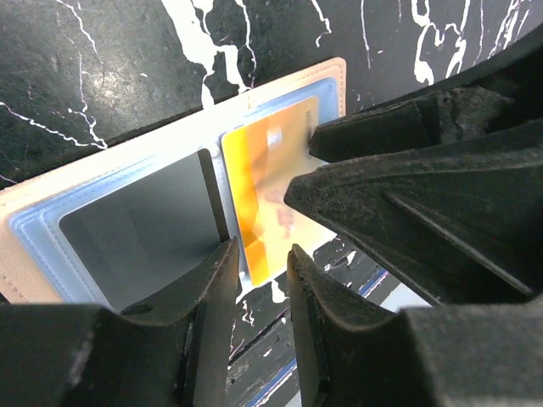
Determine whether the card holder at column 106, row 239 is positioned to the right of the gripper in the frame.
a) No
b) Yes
a)
